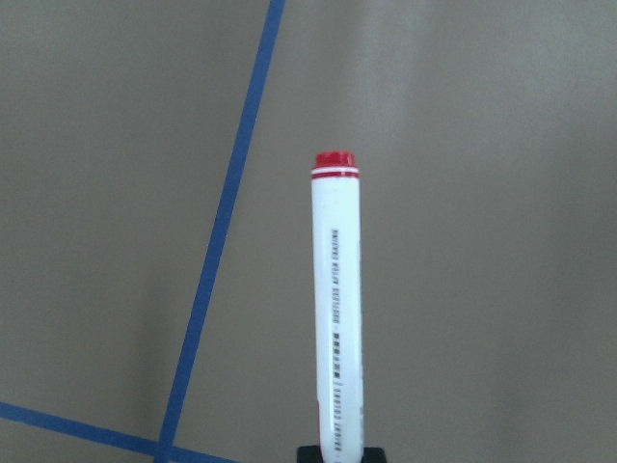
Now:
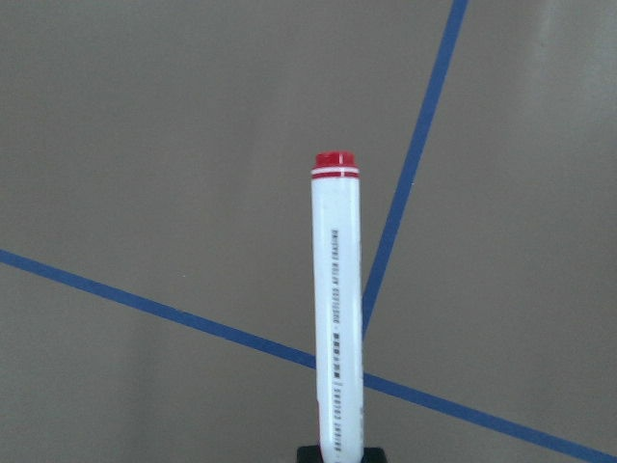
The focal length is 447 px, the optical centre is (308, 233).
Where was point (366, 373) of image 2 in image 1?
[171, 454]
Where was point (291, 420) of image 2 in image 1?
out of view
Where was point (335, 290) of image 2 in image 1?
moved
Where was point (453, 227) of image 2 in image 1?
[254, 285]
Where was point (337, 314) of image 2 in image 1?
moved
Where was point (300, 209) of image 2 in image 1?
[86, 275]
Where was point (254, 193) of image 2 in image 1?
[32, 260]
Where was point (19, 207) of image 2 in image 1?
out of view
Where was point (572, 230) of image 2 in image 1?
[376, 280]
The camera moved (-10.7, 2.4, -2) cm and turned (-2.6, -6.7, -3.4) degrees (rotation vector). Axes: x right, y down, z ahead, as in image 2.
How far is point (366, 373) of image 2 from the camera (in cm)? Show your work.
Same point in image 1: (171, 454)
Lens distortion: small
Without the rotation = (171, 454) rotated by (2.6, 6.7, 3.4) degrees = (217, 417)
Shift in x = 217 - 366 = -149 px
Pixels from centre = 217 - 308 = -91 px
Depth = (focal length * move right - pixels from centre * move ahead) / shift = (447 * (-10.7) - (-91) * (-2)) / (-149) = (-4782.9 - 182) / (-149) = -4964.9 / (-149) = 33.3 cm
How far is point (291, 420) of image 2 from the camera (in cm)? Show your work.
Same point in image 1: out of view, so can't triangulate
Estimated depth ≈ 33.9 cm
